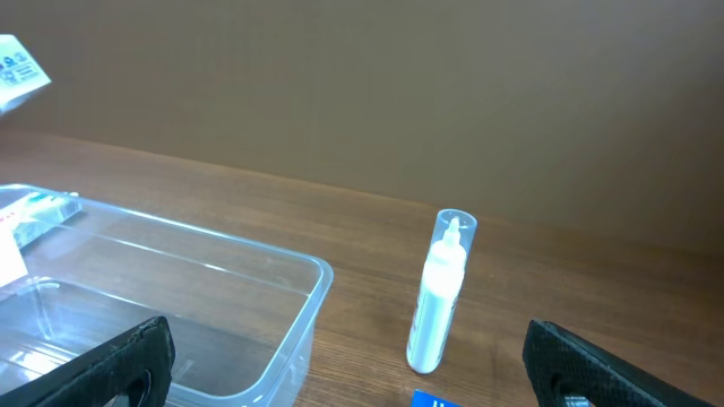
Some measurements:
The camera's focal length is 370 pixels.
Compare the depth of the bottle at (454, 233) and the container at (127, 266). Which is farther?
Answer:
the container
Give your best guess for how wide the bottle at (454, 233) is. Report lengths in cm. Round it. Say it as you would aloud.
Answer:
three centimetres
